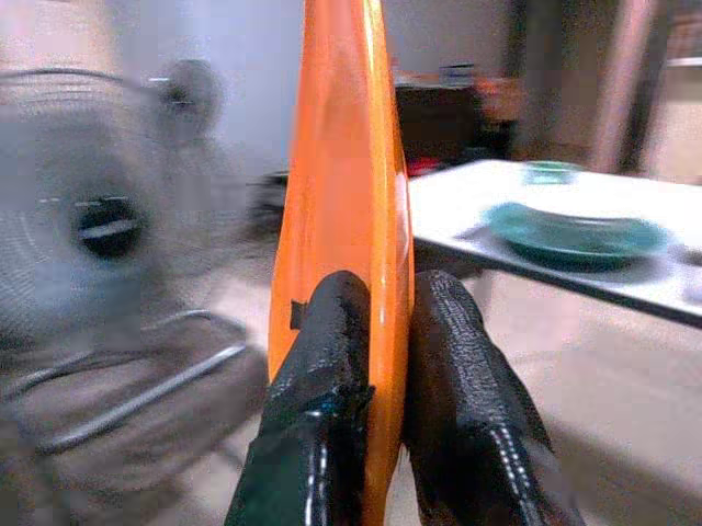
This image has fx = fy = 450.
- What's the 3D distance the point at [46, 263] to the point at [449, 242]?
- Approx. 56.8 cm.
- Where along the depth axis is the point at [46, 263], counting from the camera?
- Approx. 63.1 cm.
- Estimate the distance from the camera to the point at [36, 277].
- Approx. 63.5 cm.
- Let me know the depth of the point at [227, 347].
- Approx. 84.4 cm.
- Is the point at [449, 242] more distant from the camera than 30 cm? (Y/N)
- Y.
